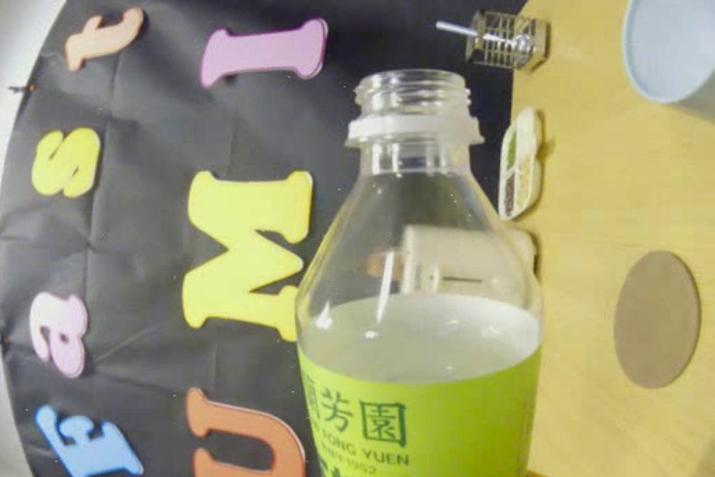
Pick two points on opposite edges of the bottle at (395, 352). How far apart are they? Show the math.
True size ≈ 5.5 cm
Edge pixels: (299, 352), (538, 352)
Size in the image = 538 − 299 = 239 px
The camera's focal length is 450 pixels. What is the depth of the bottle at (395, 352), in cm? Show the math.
Depth = focal length × true size / size in the image = 450 × 5.5 / 239 = 10.4 cm
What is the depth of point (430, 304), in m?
0.09
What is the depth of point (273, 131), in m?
0.77
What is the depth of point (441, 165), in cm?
10.2
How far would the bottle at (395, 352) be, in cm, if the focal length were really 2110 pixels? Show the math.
Depth = focal length × true size / size in the image = 2110 × 5.5 / 239 = 48.6 cm
